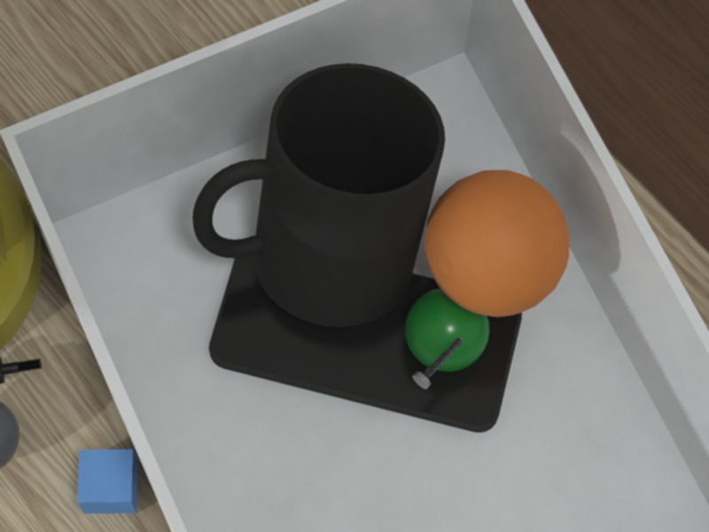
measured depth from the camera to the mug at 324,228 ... 853 mm
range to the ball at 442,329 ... 891 mm
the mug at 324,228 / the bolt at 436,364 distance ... 91 mm
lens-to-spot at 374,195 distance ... 834 mm
